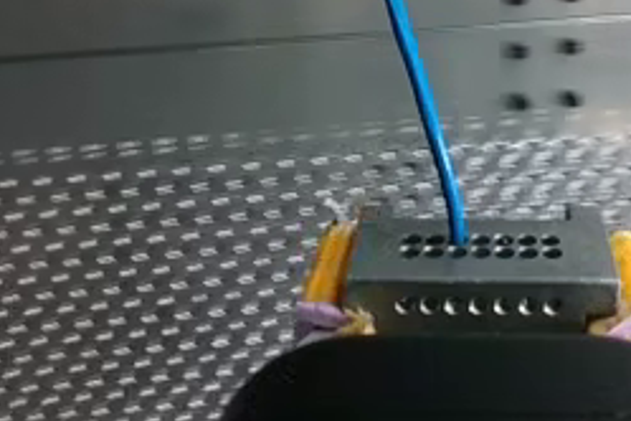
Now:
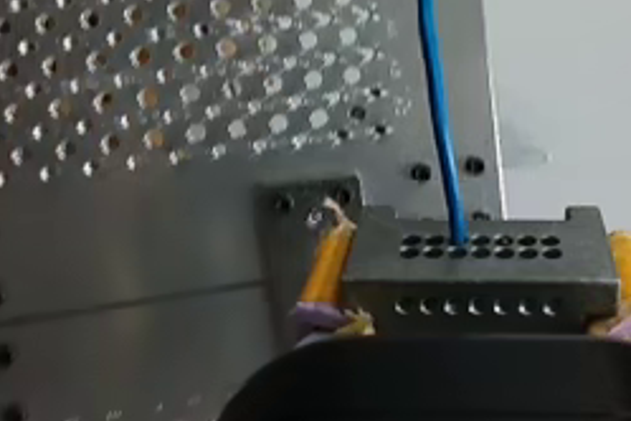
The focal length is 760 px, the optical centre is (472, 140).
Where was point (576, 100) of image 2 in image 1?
out of view
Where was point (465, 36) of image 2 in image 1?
out of view
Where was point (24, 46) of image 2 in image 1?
out of view
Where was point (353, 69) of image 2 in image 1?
out of view
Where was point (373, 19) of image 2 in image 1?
out of view
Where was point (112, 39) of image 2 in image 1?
out of view
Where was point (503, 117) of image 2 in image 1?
out of view
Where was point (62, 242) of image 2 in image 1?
out of view
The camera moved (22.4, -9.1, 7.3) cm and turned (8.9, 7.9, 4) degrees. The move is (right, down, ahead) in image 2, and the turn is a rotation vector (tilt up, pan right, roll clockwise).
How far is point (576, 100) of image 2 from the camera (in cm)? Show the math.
Same point in image 1: out of view, so can't triangulate
Depth ≈ 41.8 cm
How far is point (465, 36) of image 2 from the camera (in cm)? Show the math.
Same point in image 1: out of view, so can't triangulate
Depth ≈ 40.2 cm
